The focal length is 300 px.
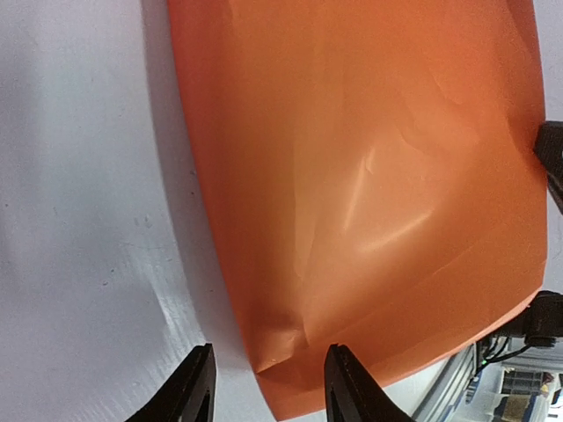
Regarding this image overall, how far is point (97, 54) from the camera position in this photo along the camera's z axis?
0.104 meters

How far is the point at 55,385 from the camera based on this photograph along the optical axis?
83mm

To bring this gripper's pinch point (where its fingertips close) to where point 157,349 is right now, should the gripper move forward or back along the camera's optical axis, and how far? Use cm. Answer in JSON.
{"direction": "forward", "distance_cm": 1.9}

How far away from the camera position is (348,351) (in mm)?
84

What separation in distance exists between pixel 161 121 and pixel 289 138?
5.7cm

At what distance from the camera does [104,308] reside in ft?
0.333

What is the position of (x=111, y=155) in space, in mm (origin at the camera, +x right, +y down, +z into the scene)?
(-66, -20, 108)

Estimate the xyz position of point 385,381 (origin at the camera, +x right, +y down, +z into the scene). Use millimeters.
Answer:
(45, 70, 100)

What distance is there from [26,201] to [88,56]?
2.61 inches

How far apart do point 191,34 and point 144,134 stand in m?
0.052

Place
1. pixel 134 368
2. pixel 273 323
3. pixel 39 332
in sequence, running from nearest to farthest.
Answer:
pixel 39 332 → pixel 134 368 → pixel 273 323

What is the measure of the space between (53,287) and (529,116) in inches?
9.22

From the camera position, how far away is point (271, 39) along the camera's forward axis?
11.6 cm

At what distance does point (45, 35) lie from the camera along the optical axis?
89mm

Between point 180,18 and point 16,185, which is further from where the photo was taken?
point 180,18

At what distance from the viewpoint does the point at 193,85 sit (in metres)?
0.125

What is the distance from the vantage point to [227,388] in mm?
130

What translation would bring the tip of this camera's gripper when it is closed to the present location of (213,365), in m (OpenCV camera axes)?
(-0.022, 0.005, 0.002)

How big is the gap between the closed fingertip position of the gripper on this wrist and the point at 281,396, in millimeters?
36

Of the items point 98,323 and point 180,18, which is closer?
point 98,323

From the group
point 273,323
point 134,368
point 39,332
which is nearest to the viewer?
point 39,332

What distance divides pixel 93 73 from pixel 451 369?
0.452 metres

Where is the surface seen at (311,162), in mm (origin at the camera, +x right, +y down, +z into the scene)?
(16, -18, 126)

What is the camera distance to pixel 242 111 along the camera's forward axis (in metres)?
0.122

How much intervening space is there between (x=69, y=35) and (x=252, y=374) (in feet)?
0.611

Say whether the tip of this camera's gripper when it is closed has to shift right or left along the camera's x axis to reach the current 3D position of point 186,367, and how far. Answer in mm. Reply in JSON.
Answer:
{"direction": "left", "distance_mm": 25}
